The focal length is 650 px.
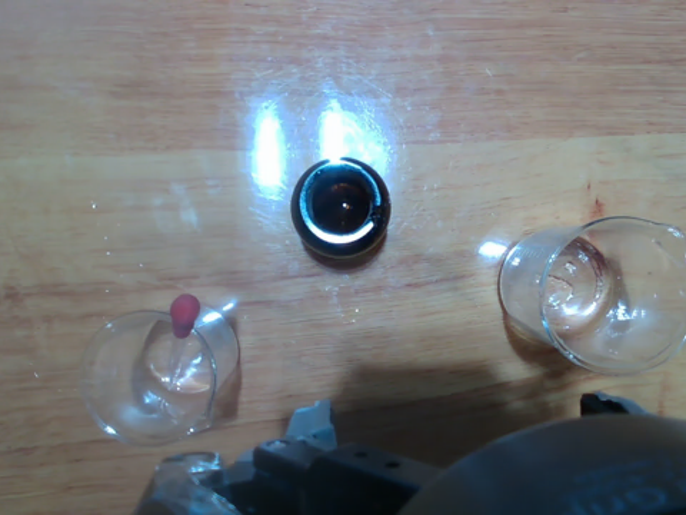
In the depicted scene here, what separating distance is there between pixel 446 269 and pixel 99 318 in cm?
23.2

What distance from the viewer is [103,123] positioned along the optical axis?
1.392 feet

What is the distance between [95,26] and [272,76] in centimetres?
11.9

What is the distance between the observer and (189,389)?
0.43 m

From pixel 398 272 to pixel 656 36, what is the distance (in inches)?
8.91

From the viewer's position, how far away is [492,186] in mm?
425

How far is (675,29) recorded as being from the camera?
422mm

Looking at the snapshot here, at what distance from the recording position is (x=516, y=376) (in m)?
0.43

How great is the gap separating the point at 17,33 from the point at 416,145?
0.884 ft

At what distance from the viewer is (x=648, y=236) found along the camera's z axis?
1.400ft

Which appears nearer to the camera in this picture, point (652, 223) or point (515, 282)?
point (515, 282)

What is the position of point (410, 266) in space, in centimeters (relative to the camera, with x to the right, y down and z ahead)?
(4.5, 0.6, 42.7)

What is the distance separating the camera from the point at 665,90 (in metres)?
0.42

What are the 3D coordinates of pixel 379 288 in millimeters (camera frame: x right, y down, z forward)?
(24, 20, 427)

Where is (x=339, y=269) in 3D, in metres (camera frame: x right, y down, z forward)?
(-0.002, 0.008, 0.427)

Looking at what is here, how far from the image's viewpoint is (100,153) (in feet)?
1.39

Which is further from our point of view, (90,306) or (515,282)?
(90,306)

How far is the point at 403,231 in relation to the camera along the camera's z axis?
426 mm

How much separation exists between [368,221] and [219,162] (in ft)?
0.46

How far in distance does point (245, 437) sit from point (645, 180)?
0.31 m
